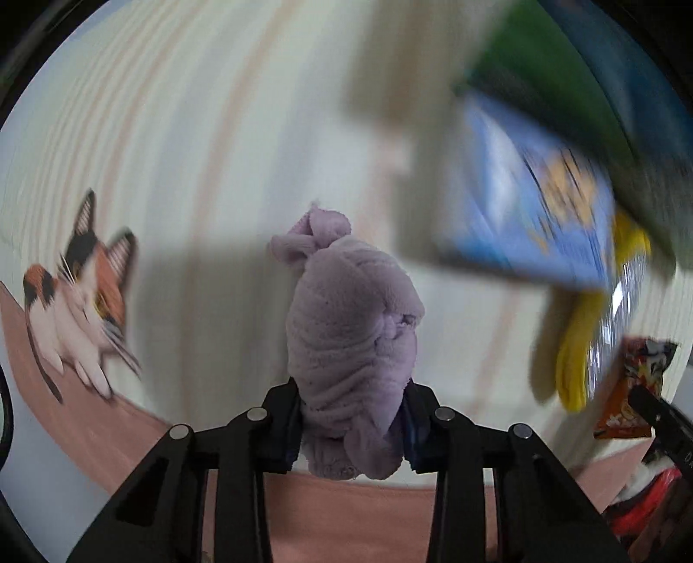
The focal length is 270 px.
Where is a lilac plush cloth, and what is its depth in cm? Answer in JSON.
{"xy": [357, 309], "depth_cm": 7.9}
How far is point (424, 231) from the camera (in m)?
0.142
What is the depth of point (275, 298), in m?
0.151
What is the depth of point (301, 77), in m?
0.126
